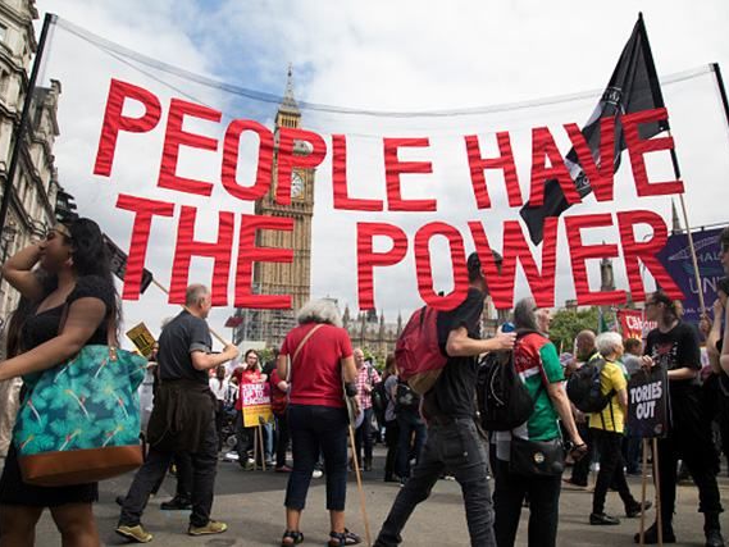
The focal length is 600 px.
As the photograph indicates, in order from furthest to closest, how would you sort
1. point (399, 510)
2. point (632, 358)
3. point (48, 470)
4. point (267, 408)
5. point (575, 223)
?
1. point (267, 408)
2. point (632, 358)
3. point (575, 223)
4. point (399, 510)
5. point (48, 470)

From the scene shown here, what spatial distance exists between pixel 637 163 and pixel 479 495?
9.35 ft

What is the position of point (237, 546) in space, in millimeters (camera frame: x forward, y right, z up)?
(4505, -949, -2042)

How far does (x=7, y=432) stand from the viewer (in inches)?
273

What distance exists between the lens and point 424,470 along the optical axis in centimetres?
393

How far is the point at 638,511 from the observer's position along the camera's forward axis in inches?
238

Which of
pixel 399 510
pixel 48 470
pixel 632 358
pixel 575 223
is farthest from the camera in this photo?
pixel 632 358

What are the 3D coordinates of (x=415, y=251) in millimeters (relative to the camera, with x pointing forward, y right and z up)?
(4558, 388, 165)

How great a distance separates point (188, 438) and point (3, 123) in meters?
33.8

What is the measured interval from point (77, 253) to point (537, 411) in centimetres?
269

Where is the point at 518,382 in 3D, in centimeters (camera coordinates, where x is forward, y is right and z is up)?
(359, 92, -65)

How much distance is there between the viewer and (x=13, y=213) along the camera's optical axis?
23.4 metres

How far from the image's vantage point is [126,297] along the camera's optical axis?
399 centimetres

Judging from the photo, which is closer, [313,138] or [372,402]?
[313,138]

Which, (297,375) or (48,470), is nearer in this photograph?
(48,470)

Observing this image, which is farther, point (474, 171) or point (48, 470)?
point (474, 171)

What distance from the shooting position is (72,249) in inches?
111

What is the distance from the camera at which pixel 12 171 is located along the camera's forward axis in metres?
2.93

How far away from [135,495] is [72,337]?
8.43 ft

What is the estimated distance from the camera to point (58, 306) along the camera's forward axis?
270 cm

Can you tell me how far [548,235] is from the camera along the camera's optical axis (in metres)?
4.70

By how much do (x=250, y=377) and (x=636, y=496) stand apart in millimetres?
5928

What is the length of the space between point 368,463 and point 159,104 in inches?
291
